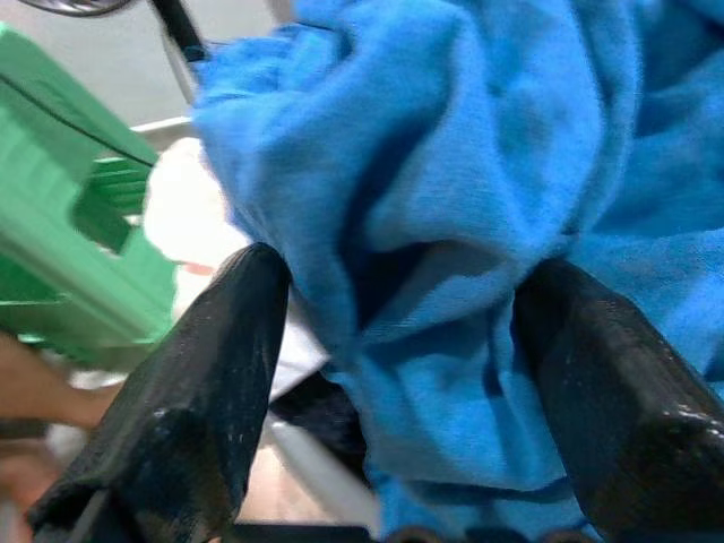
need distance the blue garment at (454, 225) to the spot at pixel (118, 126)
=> 80.0cm
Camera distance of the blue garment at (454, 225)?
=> 6.9cm
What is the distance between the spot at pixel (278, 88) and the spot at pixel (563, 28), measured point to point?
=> 5.9cm
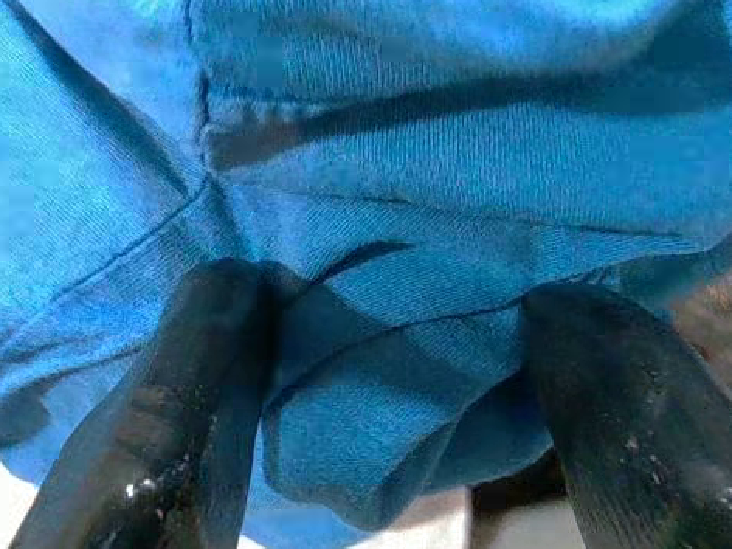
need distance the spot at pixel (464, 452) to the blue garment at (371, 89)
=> 6.8cm
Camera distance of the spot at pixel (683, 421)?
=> 6.3cm
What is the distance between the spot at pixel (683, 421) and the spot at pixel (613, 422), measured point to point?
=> 0.8cm
